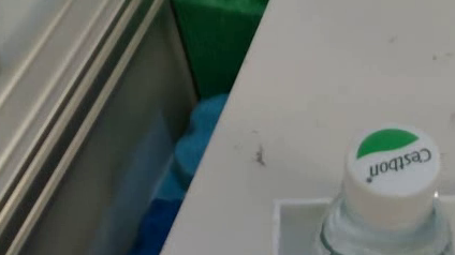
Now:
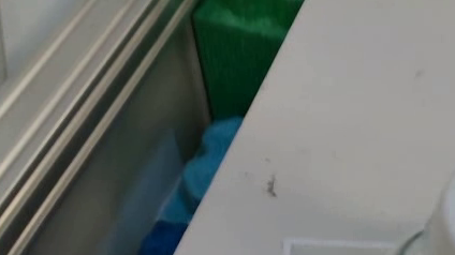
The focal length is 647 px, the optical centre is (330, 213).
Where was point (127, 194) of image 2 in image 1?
[122, 177]
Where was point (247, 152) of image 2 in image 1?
[234, 126]
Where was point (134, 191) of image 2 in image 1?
[129, 173]
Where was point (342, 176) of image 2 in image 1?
[325, 143]
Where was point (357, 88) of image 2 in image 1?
[335, 58]
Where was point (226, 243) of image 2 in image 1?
[221, 213]
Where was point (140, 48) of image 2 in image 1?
[124, 34]
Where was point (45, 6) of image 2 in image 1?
out of view
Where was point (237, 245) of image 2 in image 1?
[231, 214]
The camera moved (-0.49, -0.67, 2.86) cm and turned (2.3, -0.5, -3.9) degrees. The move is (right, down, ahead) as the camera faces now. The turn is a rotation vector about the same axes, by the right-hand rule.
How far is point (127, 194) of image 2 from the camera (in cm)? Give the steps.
Match in image 1: (122, 177)
Lens distortion: small
Corrected for the turn = (122, 177) rotated by (-2.3, 0.5, 3.9) degrees = (131, 189)
Disparity in y = 189 − 194 = -5 px, too small to triangulate
Estimated depth ≈ 76.1 cm
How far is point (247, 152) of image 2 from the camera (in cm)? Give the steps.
Match in image 1: (234, 126)
Lens distortion: small
Corrected for the turn = (234, 126) rotated by (-2.3, 0.5, 3.9) degrees = (245, 146)
Disparity in y = 146 − 152 = -6 px, too small to triangulate
Estimated depth ≈ 44.0 cm
